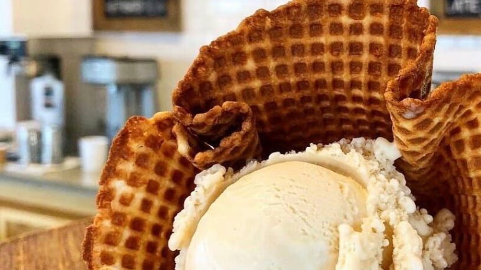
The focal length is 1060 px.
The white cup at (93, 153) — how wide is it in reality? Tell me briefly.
To grasp the white cup at (93, 153), the gripper must open about 8 centimeters.
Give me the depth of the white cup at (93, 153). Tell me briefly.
The camera is separated from the white cup at (93, 153) by 293 centimeters.
